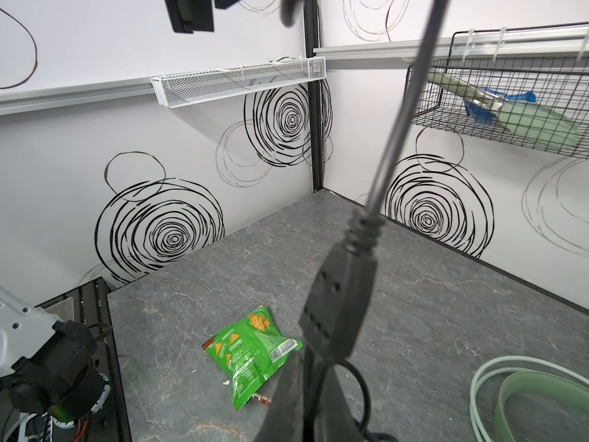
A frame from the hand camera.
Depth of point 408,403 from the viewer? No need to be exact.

36 cm

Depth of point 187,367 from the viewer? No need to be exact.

44 cm

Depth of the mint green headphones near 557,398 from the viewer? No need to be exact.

33 cm

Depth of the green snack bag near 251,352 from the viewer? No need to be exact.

40 cm

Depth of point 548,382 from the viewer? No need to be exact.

32 cm

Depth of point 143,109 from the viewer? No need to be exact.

58 cm

